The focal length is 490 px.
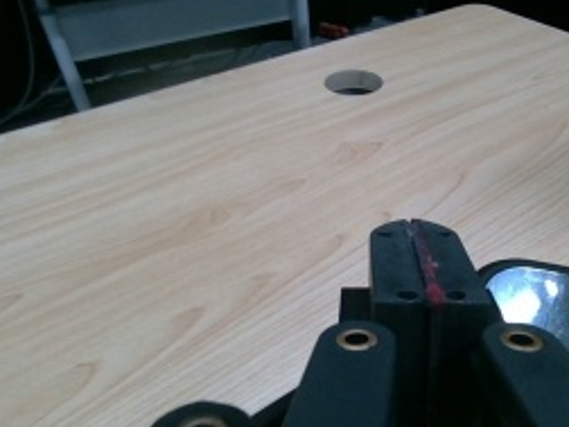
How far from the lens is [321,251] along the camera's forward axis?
10.35 inches

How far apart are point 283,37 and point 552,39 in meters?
1.381

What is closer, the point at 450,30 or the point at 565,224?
the point at 565,224

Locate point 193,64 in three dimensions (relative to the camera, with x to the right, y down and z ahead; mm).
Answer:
(-285, -479, 1667)

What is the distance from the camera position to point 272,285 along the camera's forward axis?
0.813 feet

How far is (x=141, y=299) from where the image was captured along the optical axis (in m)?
0.250

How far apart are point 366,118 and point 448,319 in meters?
0.309

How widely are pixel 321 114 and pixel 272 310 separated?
0.624 ft

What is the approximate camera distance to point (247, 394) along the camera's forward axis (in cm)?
20.3

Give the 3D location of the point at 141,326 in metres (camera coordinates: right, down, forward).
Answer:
(-0.065, 0.052, 0.237)

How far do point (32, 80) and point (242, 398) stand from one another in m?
1.641

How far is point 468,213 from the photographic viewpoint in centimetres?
27.5

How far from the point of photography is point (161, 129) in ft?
1.233

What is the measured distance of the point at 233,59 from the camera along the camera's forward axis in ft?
5.652

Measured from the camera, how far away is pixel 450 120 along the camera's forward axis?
1.170 ft

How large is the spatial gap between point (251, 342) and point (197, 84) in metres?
0.272

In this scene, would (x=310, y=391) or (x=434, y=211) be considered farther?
(x=434, y=211)

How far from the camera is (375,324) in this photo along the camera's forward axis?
0.242 ft

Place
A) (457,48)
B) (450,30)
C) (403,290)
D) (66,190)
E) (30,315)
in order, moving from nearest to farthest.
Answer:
1. (403,290)
2. (30,315)
3. (66,190)
4. (457,48)
5. (450,30)

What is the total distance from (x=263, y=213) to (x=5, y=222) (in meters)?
0.146

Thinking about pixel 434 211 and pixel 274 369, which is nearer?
pixel 274 369

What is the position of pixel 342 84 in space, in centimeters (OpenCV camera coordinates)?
(4.9, -10.8, 41.4)

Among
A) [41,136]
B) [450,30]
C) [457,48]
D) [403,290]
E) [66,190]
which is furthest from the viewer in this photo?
[450,30]
